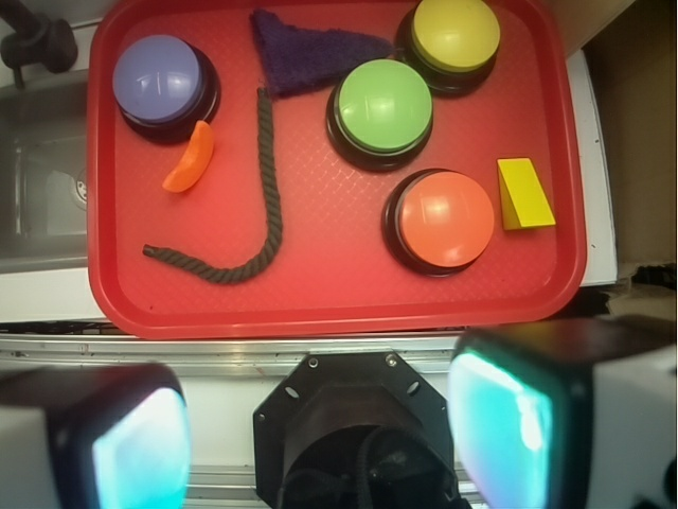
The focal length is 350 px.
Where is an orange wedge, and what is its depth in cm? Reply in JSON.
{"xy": [190, 165], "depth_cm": 26.1}
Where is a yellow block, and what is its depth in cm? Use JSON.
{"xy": [525, 194], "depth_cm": 28.0}
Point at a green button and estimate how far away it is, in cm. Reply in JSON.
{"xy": [382, 105], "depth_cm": 25.6}
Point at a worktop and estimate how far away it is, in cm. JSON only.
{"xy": [228, 423], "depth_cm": 27.2}
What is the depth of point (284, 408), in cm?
26.0
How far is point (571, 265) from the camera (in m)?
0.283
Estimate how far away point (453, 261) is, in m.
0.256
